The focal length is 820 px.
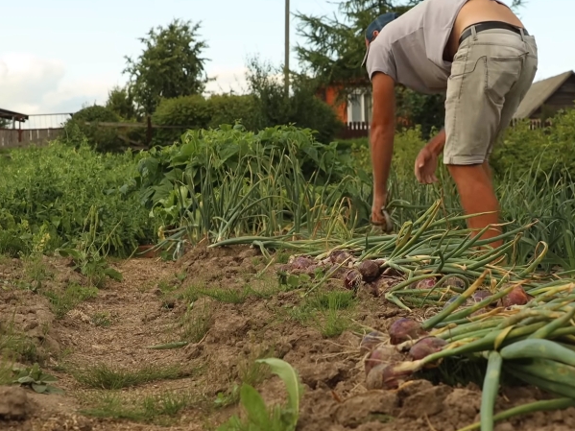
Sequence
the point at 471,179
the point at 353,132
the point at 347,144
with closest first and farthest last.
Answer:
the point at 471,179 → the point at 347,144 → the point at 353,132

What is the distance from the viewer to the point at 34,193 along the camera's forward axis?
6963 mm

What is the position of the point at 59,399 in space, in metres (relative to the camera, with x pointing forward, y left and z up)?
(2.65, 0.73, -0.59)

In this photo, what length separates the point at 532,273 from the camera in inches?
123

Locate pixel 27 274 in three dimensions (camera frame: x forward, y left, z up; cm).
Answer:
(478, 149, -34)

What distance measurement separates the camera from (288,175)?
6457 mm

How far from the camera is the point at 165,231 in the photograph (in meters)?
6.58

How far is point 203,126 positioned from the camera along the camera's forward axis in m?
22.4

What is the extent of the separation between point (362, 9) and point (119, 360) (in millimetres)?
21924

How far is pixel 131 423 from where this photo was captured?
2.48 metres

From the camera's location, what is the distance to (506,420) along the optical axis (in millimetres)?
1705

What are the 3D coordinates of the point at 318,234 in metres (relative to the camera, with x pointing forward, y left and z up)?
(5.09, -0.19, -0.12)

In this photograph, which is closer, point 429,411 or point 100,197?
point 429,411

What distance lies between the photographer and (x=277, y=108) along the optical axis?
19476 mm

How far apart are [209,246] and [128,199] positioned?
2537 mm

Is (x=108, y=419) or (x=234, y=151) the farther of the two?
(x=234, y=151)

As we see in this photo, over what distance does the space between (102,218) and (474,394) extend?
5.05 m

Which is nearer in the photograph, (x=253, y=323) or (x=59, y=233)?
(x=253, y=323)

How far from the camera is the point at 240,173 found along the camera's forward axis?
631 centimetres

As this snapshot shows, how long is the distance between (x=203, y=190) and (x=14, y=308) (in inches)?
86.6

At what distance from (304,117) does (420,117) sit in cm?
476

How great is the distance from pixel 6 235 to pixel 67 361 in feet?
9.46

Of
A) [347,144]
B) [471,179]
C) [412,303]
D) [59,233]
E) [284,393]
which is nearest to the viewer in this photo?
[284,393]
